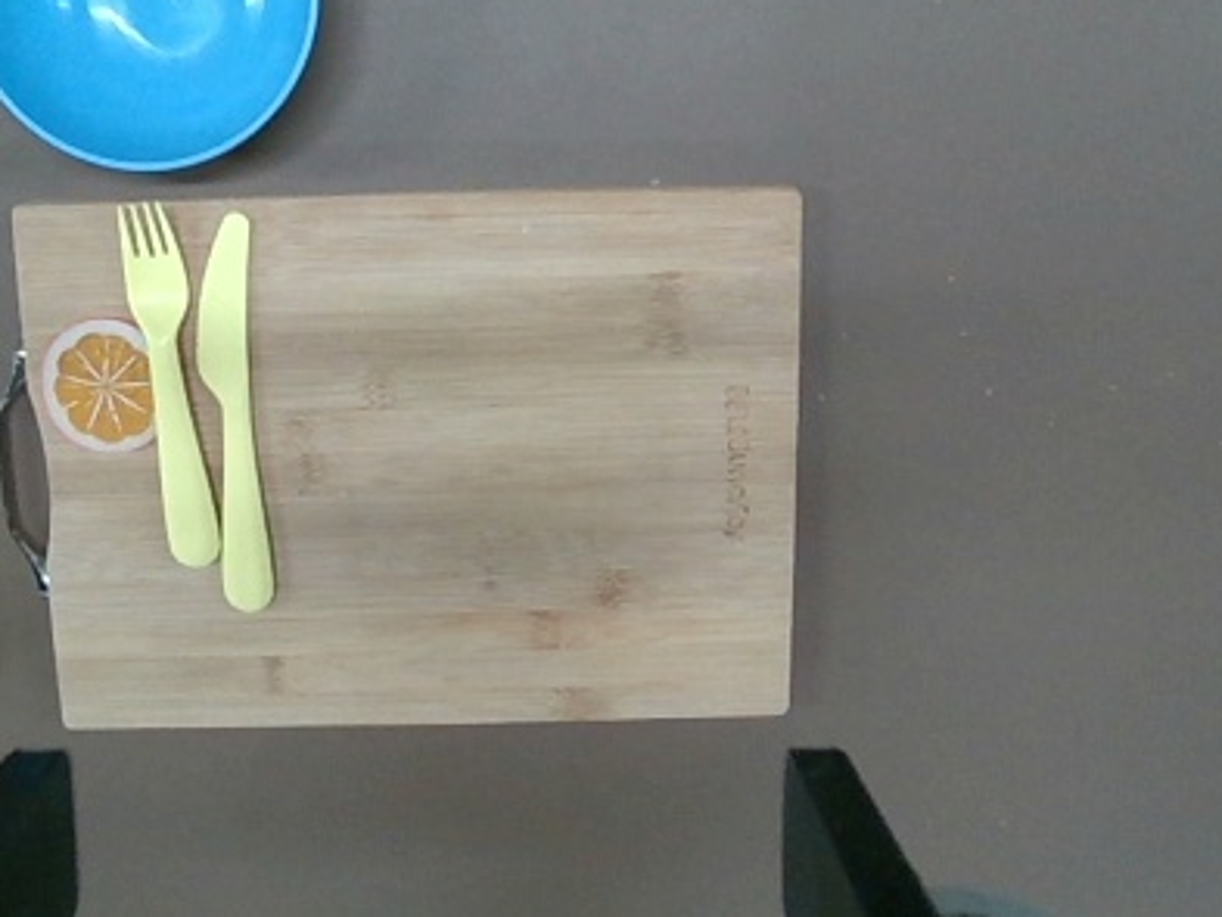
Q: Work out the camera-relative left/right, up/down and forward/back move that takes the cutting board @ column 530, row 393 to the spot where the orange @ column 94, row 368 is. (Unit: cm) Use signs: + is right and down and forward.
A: -18.4, -1.1, -0.6
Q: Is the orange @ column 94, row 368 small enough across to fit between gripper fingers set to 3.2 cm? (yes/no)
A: No.
